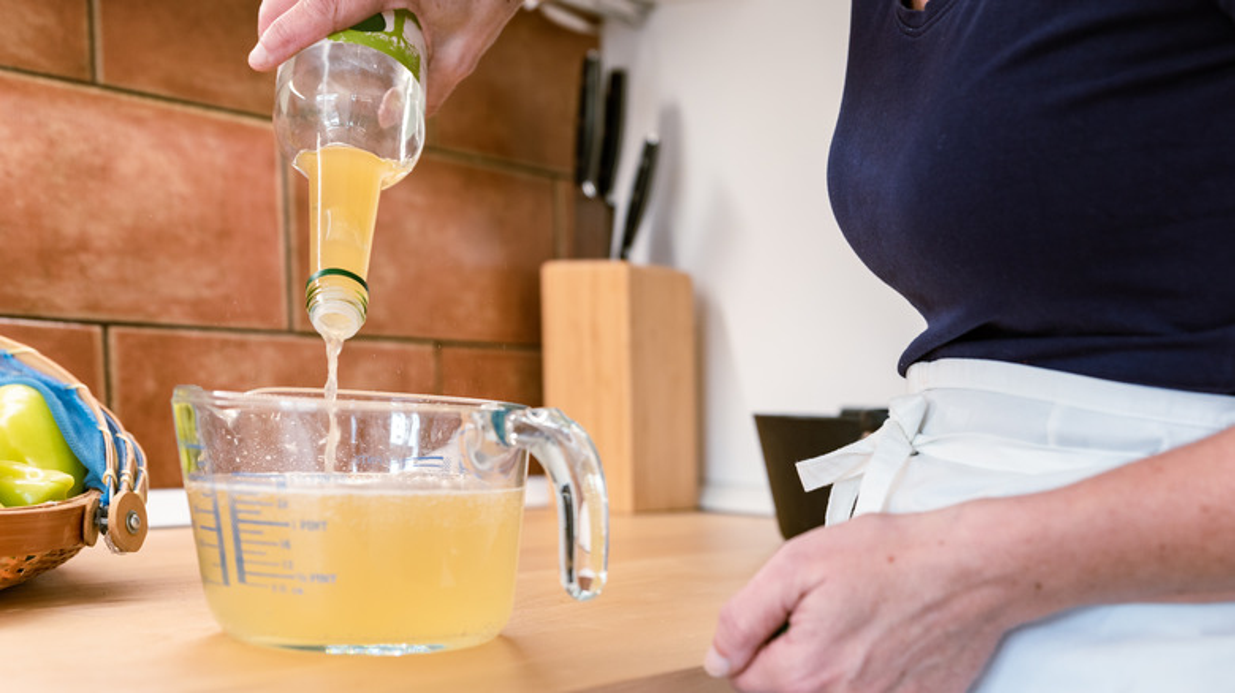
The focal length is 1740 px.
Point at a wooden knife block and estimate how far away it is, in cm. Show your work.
Location: (626, 374)
Endpoints: (594, 260), (664, 507)
Apparent size = √((664 - 594)² + (507 - 260)²) = 257 px
Physical size ≈ 19.7 cm
Distance from the camera = focal length × physical size / apparent size = 1740 × 19.7 / 257 = 133.4 cm
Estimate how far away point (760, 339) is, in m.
1.345
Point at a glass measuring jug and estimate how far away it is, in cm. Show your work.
Location: (376, 513)
Endpoints: (192, 510), (607, 519)
Apparent size = √((607 - 192)² + (519 - 510)²) = 415 px
Physical size ≈ 15.8 cm
Distance from the camera = focal length × physical size / apparent size = 1740 × 15.8 / 415 = 66.2 cm
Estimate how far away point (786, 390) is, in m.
1.321
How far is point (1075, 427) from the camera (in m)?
0.681
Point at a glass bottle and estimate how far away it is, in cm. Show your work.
Location: (350, 149)
Endpoints: (328, 339), (366, 19)
Apparent size = √((366 - 328)² + (339 - 19)²) = 322 px
Physical size ≈ 14.9 cm
Distance from the camera = focal length × physical size / apparent size = 1740 × 14.9 / 322 = 80.5 cm
